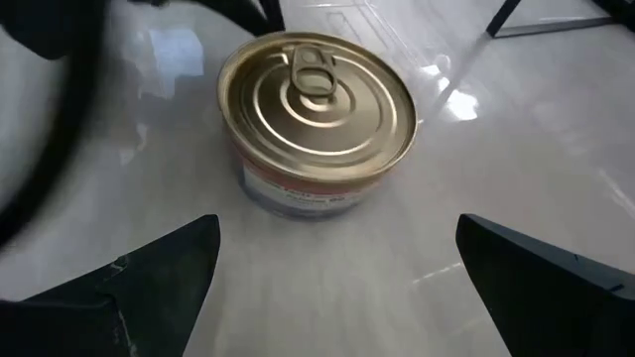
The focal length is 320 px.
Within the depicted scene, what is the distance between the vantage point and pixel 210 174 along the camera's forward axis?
158 millimetres

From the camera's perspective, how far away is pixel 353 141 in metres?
0.13

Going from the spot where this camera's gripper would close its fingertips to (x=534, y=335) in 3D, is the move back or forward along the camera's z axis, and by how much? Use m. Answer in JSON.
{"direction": "back", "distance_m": 0.033}

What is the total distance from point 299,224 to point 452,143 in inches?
4.53

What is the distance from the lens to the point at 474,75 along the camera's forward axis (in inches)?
9.75

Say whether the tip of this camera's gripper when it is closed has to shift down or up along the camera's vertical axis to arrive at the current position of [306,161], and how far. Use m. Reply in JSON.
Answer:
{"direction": "up", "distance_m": 0.025}

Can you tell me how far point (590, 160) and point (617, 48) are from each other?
0.19 m

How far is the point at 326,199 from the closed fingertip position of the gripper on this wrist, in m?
0.03

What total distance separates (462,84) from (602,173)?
110 millimetres

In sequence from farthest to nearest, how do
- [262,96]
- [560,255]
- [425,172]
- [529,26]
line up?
[529,26], [425,172], [262,96], [560,255]

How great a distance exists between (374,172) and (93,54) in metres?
0.18

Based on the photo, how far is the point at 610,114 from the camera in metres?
0.26

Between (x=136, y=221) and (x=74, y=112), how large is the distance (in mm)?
72

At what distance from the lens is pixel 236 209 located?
0.15 metres

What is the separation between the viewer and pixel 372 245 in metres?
0.15

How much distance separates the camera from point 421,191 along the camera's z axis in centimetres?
17.8

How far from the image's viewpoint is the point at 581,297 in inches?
2.51

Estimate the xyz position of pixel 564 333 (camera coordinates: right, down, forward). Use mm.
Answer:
(52, 33, 68)

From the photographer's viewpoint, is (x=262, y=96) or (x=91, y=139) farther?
(x=91, y=139)

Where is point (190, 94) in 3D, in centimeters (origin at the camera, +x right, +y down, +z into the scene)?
(-7.2, -4.8, 18.2)

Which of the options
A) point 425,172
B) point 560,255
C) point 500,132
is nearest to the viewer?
point 560,255

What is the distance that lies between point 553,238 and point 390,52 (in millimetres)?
162

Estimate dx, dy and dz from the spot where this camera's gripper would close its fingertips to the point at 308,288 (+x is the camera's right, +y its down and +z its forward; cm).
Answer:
(-1.5, 2.8, 2.9)

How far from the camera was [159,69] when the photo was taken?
18.8 centimetres

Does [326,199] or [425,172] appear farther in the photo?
[425,172]

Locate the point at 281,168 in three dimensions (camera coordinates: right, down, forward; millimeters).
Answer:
(-13, -4, 116)

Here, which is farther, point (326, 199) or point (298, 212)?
point (298, 212)
